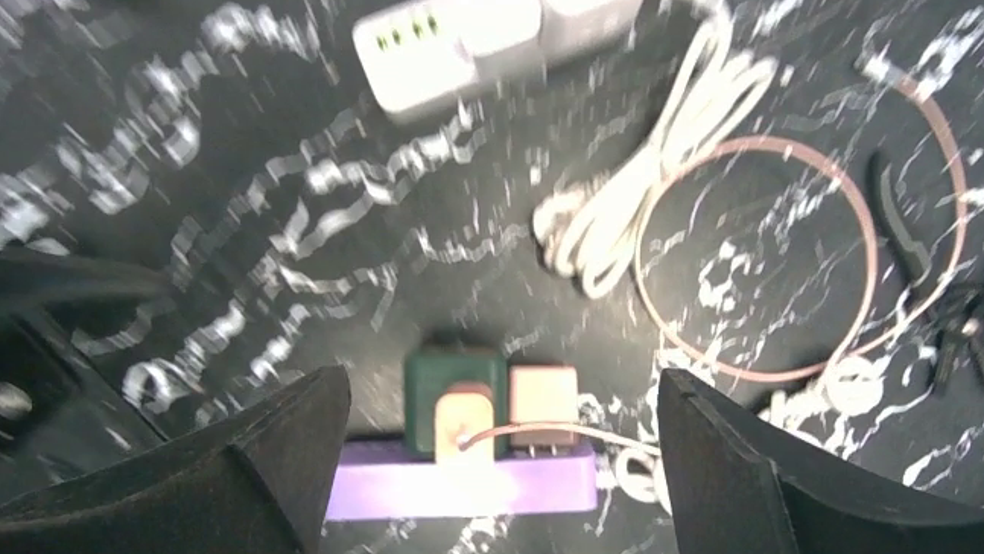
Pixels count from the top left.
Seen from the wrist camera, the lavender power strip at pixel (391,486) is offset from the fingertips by 7.1 centimeters to the left.
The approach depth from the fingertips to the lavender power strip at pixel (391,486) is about 7.7 centimeters.
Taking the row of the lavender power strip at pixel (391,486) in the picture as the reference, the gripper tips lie above it.
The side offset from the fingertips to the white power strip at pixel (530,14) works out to 0.9 centimeters to the right.
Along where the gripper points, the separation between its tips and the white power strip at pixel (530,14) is 24.9 centimeters.
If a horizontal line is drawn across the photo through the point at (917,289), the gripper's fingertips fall below it.
